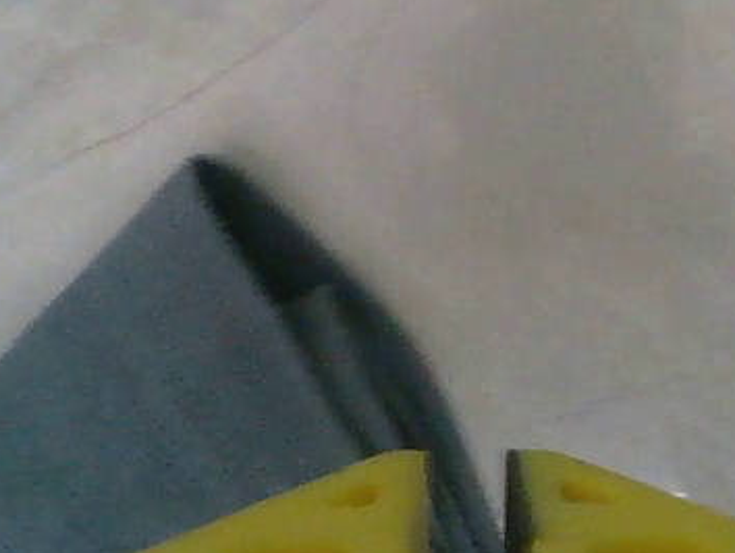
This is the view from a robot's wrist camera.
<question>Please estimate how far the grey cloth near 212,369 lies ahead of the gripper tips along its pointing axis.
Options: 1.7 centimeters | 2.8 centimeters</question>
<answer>2.8 centimeters</answer>
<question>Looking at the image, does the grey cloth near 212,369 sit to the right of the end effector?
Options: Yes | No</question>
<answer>No</answer>
